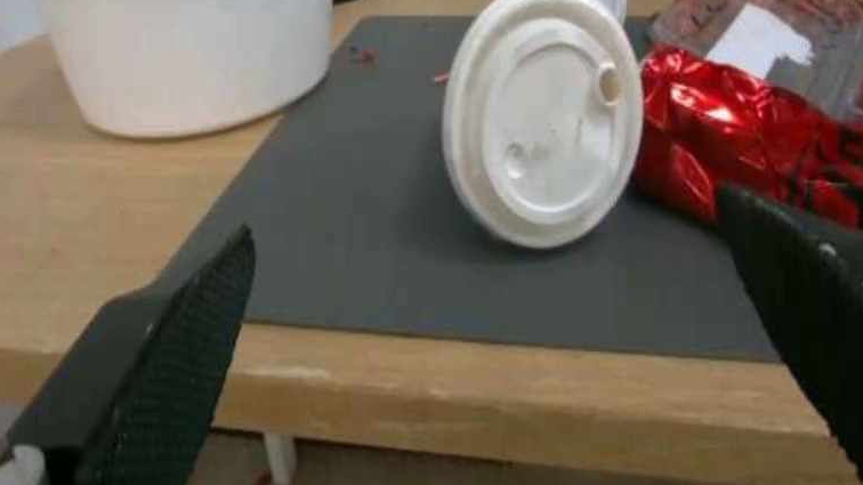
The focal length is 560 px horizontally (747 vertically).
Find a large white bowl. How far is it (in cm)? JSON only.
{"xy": [178, 19], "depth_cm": 33.8}
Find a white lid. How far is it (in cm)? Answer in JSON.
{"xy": [542, 113], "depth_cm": 23.4}
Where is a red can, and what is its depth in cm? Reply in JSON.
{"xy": [776, 139], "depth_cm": 24.8}
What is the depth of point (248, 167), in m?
0.34
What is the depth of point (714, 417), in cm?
18.3
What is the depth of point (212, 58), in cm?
35.7
